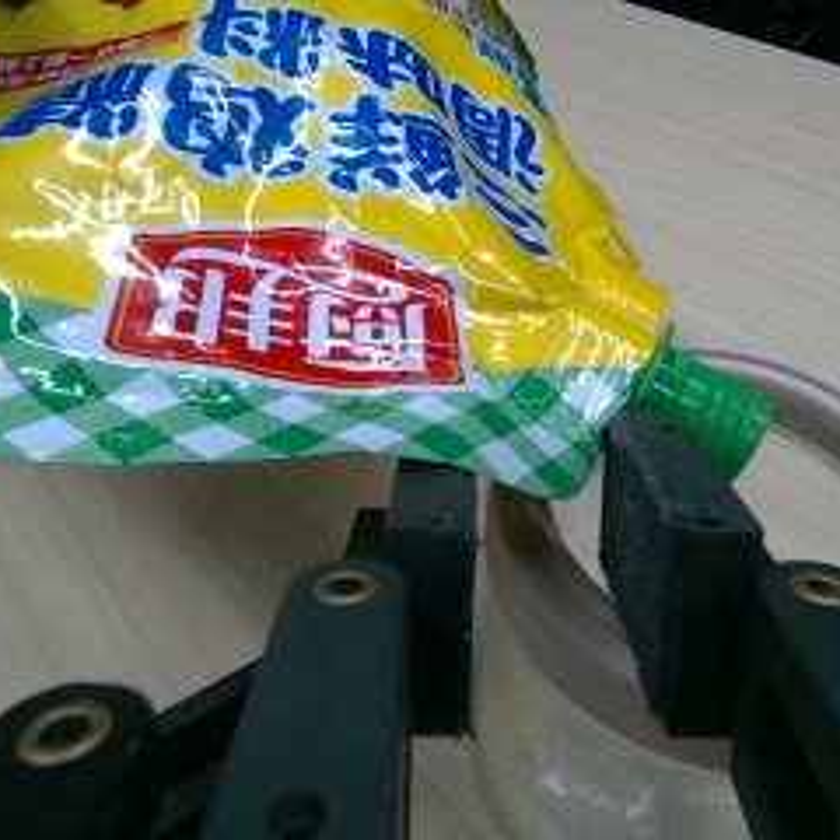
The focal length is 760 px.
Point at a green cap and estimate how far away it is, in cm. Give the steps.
Position in the image: (687, 393)
Edges: (646, 368), (757, 442)
Size in the image = √((757 − 646)² + (442 − 368)²) = 133 px
Physical size ≈ 1.7 cm
Depth = focal length × physical size ÷ size in the image = 760 × 1.7 ÷ 133 = 9.7 cm
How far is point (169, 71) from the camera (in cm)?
10.8
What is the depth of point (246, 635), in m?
0.207
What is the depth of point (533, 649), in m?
0.117
